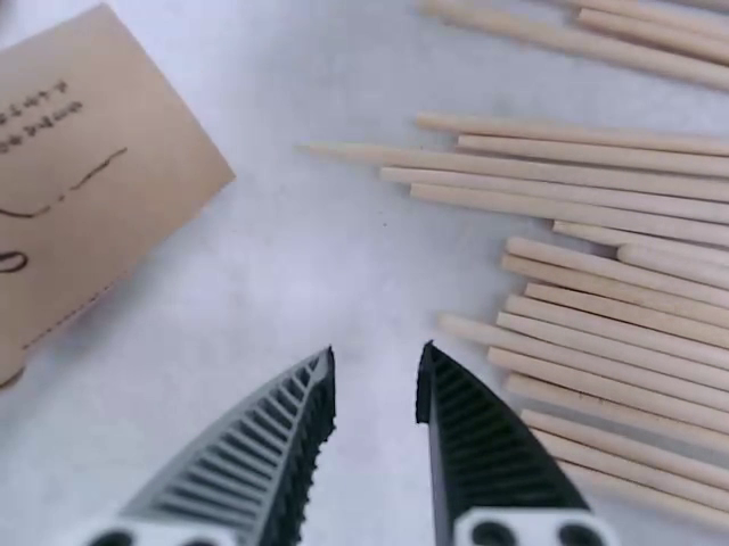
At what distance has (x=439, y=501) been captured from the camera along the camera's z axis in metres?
0.087

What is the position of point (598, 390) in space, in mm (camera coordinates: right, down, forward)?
(63, 31, 139)

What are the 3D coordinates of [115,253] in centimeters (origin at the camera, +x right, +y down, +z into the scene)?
(-6.0, -0.6, 12.5)

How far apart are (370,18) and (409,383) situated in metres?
0.114

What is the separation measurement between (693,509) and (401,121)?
13.3 cm

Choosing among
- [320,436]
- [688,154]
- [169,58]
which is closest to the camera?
[320,436]

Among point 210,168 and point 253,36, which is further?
point 253,36

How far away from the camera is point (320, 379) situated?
0.386 feet

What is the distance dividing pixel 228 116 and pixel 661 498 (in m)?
0.166

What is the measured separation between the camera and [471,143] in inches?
5.97

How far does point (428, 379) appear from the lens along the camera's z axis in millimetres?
119

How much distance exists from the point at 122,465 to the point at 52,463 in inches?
0.93

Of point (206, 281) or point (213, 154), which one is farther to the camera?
point (206, 281)

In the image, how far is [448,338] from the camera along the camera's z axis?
0.490ft

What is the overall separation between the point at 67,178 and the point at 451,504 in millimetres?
102

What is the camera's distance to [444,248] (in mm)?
152

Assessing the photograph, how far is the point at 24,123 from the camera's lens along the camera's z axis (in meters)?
0.108

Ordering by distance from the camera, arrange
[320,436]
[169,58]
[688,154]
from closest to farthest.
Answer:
1. [320,436]
2. [688,154]
3. [169,58]

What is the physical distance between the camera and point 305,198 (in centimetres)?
15.9

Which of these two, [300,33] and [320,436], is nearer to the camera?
[320,436]

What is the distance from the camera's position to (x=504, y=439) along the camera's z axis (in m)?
0.096

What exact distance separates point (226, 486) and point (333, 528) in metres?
0.074

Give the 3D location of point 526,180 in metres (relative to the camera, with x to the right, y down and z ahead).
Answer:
(0.047, -0.028, 0.148)
